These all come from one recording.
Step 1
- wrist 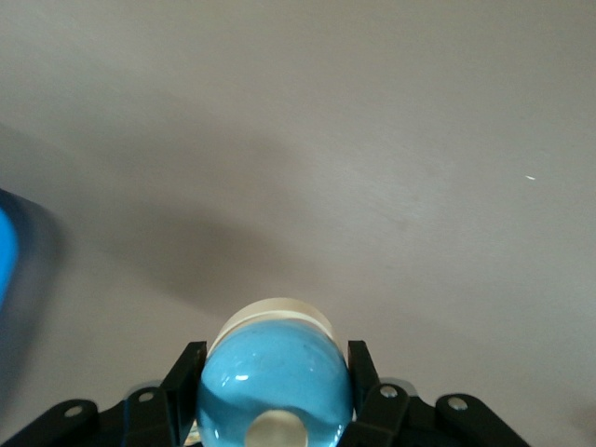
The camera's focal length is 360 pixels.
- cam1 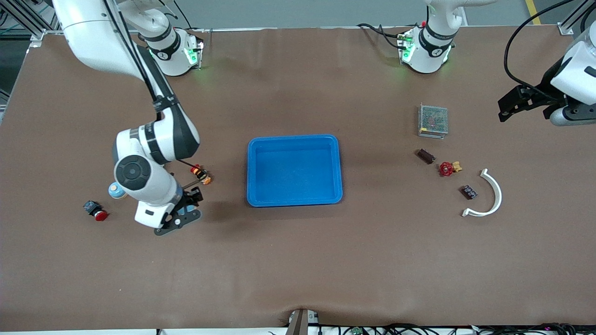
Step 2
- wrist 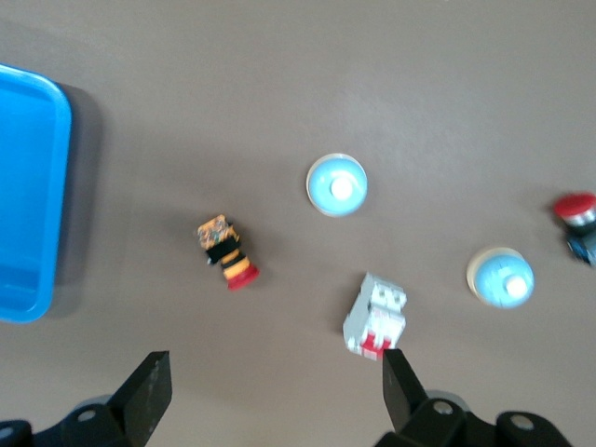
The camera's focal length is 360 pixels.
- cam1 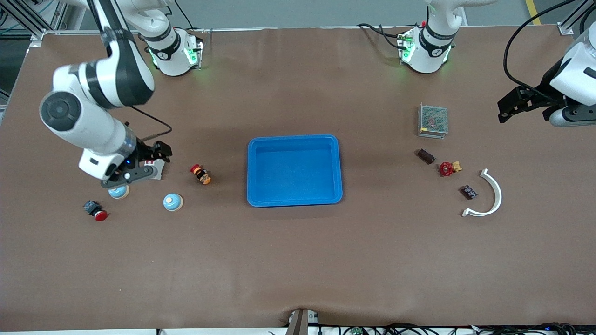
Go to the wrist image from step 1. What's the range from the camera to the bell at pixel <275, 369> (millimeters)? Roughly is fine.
122
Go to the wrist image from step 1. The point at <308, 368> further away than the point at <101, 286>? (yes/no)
no
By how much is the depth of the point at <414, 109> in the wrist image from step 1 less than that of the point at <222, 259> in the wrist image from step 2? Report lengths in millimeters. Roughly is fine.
109
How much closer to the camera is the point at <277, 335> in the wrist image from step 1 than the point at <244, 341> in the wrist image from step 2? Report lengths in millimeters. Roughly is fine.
299
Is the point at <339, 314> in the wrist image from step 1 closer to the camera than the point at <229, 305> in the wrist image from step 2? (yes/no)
yes
